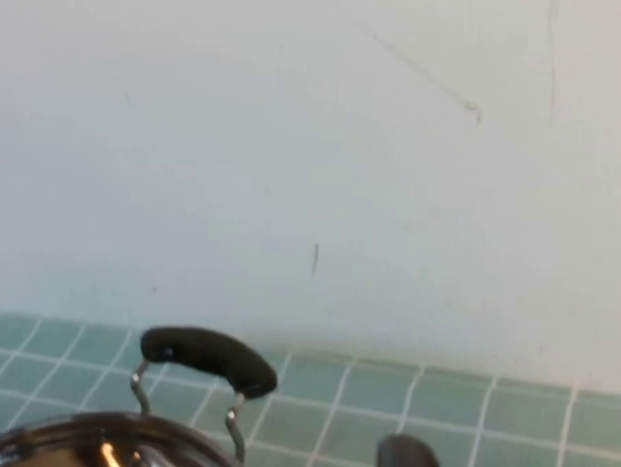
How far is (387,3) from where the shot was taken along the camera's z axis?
409 millimetres

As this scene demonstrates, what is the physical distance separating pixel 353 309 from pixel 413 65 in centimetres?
19.0

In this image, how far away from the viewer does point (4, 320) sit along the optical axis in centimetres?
66.7

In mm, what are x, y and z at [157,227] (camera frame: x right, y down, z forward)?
(-103, -4, 560)

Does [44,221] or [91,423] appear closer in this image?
[91,423]

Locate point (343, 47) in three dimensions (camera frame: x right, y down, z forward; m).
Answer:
(0.016, -0.094, 0.432)

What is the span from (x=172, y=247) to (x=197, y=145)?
9.5cm

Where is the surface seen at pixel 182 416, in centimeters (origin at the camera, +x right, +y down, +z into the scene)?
(-8.5, 12.2, 54.7)

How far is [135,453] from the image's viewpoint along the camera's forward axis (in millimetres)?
411

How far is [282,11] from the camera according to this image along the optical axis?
0.43 metres

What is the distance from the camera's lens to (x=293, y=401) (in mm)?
581

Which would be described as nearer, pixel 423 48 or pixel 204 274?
pixel 423 48

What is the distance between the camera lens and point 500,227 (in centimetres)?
48.3

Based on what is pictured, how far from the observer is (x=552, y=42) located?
1.299 ft

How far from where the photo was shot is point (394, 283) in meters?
0.54

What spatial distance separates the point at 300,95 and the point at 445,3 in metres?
0.10

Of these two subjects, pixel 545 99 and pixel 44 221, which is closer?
pixel 545 99

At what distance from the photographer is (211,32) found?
44.8 centimetres

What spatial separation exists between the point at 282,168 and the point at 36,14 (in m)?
0.16

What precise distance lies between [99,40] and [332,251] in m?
0.19

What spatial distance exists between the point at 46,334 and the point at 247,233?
0.691 ft
